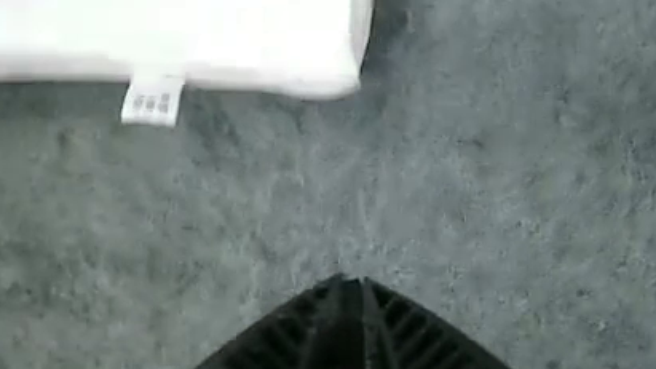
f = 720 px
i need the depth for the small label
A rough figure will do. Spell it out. Twenty-one centimetres
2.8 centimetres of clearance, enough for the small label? Yes
